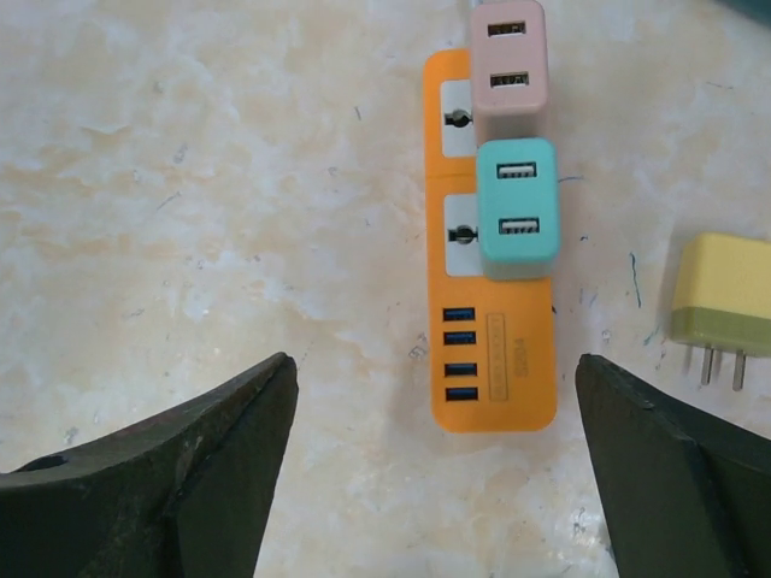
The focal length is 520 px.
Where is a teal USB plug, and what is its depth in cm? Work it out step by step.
Pixel: (516, 161)
Edges: (478, 210), (558, 207)
Span in the image = sqrt((558 - 478)^2 + (210 - 207)^2) = 80 px
Actual span: about 2.5 cm
Distance = focal length * actual span / span in the image = 520 * 2.5 / 80 = 16.2 cm
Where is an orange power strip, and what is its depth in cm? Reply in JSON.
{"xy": [490, 316], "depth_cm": 20.4}
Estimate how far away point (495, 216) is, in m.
0.162
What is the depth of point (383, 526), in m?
0.227
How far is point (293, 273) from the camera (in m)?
0.244
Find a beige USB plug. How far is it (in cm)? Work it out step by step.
Pixel: (508, 23)
Edges: (471, 73), (547, 70)
Span in the image = sqrt((547 - 471)^2 + (73 - 70)^2) = 76 px
Actual span: about 2.4 cm
Distance = focal length * actual span / span in the image = 520 * 2.4 / 76 = 16.4 cm
